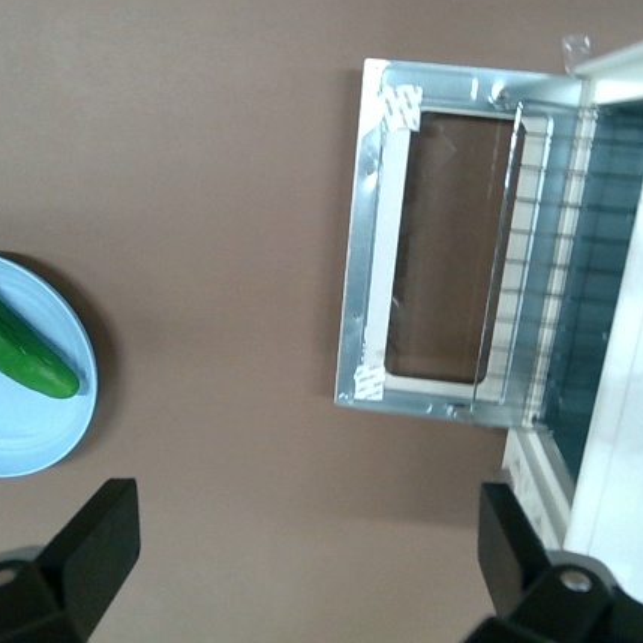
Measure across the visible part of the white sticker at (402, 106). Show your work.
Real size ≈ 3.1 cm
Edges: (402, 86), (402, 128)
Size in the image = 128 - 86 = 42 px
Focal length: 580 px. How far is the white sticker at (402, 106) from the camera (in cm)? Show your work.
Depth = focal length × real size / size in the image = 580 × 3.1 / 42 = 42.8 cm
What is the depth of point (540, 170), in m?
0.452
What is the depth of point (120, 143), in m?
0.490
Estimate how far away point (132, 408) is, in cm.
55.6
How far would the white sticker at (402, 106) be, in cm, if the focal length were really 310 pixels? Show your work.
Depth = focal length × real size / size in the image = 310 × 3.1 / 42 = 22.9 cm
